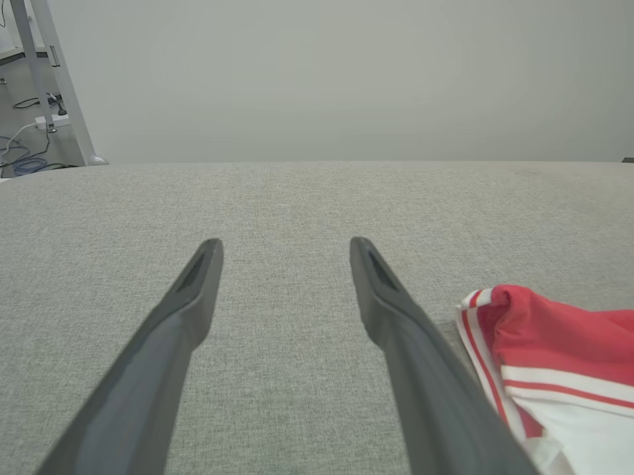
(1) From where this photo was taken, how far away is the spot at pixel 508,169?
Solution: 46.7 centimetres.
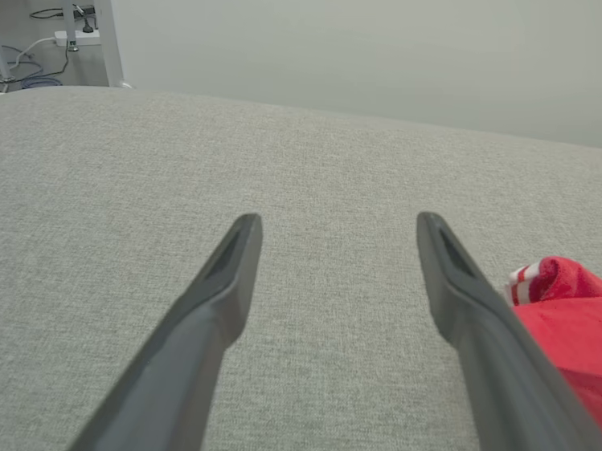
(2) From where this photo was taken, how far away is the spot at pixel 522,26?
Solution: 54.5 centimetres.
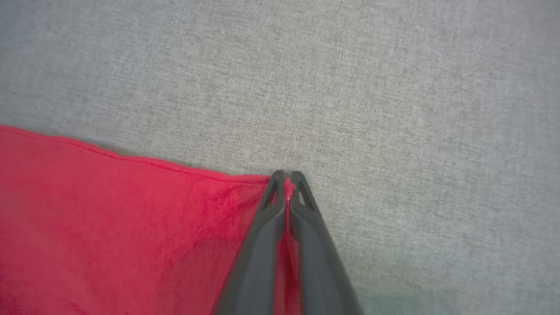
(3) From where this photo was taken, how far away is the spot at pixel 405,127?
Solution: 11.1 centimetres.
